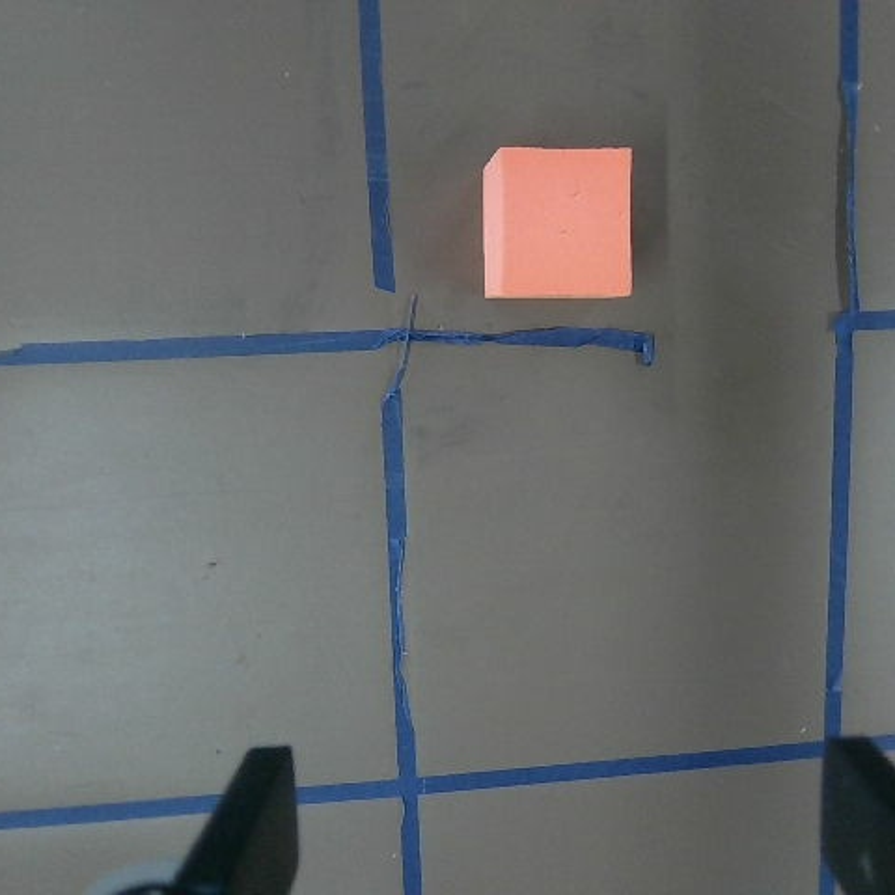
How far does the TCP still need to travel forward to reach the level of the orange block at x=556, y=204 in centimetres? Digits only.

22.7

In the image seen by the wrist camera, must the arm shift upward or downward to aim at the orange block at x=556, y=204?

up

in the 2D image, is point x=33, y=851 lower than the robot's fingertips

yes

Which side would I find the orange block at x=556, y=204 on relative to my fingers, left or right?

right

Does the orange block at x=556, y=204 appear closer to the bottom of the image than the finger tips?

no

